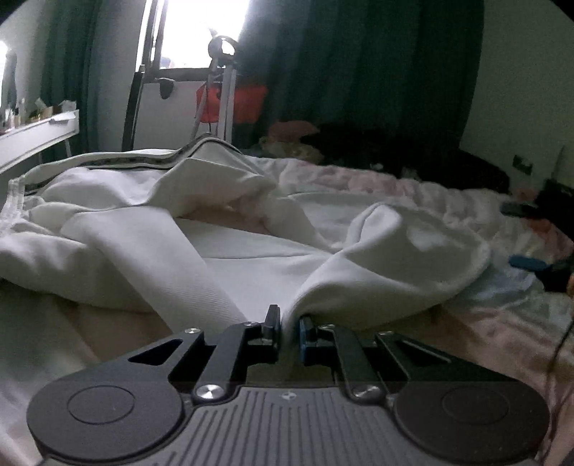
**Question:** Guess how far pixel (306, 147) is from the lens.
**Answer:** 1.36 metres, roughly.

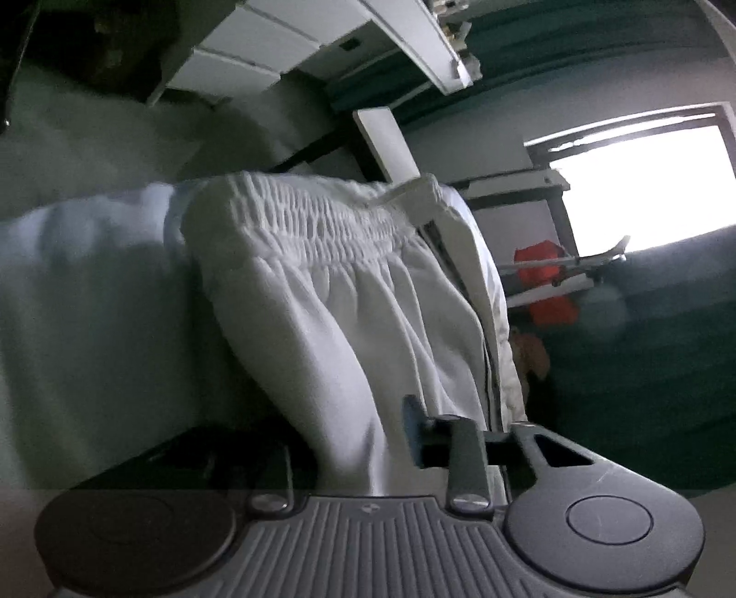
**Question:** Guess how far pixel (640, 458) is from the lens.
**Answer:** 1.46 metres, roughly.

